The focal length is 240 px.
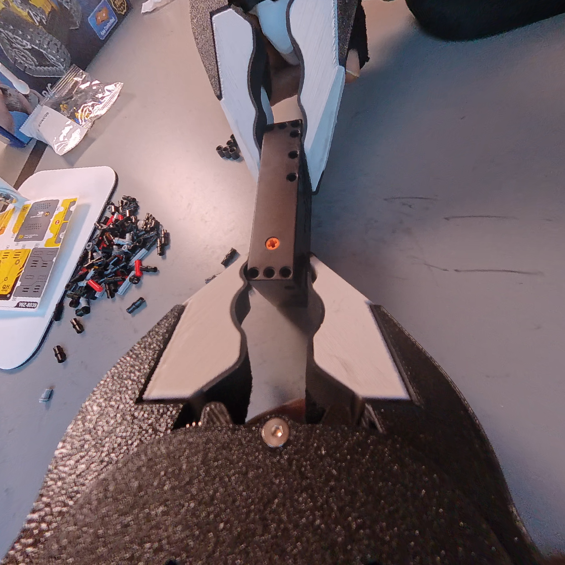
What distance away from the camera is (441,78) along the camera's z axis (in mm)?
195

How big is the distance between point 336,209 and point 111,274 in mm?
202

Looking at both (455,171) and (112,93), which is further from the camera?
(112,93)

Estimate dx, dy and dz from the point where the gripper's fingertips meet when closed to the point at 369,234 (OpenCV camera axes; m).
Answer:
(0.062, -0.019, 0.015)

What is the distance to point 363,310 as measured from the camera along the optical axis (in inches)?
3.68

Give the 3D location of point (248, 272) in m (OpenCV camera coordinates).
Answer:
(-0.017, -0.005, 0.120)

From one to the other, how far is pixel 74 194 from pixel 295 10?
0.293m

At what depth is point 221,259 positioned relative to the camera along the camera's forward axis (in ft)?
0.641

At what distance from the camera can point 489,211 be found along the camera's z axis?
0.151m

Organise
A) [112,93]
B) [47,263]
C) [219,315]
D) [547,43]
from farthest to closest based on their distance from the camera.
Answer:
[112,93], [47,263], [547,43], [219,315]

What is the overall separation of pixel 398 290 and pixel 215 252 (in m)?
0.142

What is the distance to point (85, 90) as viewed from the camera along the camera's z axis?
0.331 meters

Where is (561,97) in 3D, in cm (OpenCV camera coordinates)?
(19.2, -12.7, 16.3)

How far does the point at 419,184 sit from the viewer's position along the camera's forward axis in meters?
0.170

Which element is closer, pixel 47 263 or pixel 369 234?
pixel 369 234

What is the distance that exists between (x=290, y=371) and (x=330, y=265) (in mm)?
77

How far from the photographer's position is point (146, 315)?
19.6cm

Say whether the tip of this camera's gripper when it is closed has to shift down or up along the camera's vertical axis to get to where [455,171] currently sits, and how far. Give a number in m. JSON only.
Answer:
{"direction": "up", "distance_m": 0.063}

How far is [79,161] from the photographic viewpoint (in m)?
0.303

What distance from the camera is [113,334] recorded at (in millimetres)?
198

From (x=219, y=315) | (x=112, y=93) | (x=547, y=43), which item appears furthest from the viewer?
(x=112, y=93)

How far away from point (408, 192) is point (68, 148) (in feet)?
1.299

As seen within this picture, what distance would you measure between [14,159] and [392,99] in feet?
1.691

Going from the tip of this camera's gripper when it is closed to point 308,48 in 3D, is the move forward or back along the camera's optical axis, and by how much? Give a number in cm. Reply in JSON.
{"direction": "back", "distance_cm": 2.5}

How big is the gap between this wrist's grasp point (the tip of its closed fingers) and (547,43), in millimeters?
262

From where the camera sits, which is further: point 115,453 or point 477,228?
point 477,228

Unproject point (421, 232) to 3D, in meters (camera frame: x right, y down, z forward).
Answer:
(0.093, -0.033, 0.159)
